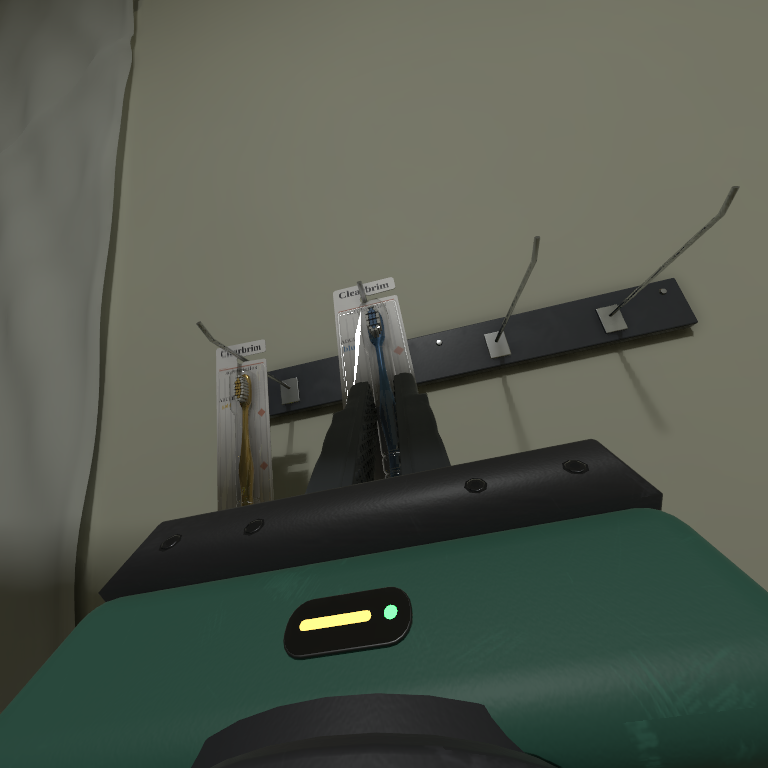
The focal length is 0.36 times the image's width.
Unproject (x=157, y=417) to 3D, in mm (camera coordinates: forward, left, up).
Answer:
(423, 312, -46)

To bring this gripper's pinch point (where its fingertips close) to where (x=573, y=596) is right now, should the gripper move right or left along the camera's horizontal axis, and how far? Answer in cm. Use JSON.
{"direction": "right", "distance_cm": 2.5}

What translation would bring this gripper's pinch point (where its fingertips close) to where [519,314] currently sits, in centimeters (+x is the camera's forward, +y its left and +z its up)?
(18.6, -16.3, 9.1)

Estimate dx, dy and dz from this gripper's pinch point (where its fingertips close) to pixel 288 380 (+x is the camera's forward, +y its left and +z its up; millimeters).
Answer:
(204, 122, 12)

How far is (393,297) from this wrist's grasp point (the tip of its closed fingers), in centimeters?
8.9

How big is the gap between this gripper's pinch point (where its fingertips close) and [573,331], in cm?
28.6

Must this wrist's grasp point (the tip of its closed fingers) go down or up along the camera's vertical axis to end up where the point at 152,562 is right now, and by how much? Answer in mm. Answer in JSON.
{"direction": "down", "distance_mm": 32}

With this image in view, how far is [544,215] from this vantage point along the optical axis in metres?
0.418

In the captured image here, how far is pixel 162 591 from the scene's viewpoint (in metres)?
0.059

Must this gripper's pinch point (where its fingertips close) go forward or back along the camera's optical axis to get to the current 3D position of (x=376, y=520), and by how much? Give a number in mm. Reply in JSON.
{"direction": "back", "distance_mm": 123}

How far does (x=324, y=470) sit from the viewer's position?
10.3 cm

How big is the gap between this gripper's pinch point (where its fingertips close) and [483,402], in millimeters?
213

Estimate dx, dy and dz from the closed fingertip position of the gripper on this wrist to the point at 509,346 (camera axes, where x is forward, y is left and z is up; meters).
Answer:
(0.177, -0.147, 0.052)

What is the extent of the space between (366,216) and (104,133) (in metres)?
0.561

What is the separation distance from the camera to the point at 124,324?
476mm

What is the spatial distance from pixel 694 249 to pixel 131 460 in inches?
30.19

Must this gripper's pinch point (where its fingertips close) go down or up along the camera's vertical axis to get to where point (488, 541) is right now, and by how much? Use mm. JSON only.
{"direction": "down", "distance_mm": 19}

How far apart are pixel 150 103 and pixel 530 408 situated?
2.993ft

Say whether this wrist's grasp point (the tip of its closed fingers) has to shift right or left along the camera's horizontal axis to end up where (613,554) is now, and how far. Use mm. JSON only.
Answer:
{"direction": "right", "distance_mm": 33}

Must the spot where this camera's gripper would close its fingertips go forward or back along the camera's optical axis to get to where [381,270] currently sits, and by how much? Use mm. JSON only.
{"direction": "forward", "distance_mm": 248}
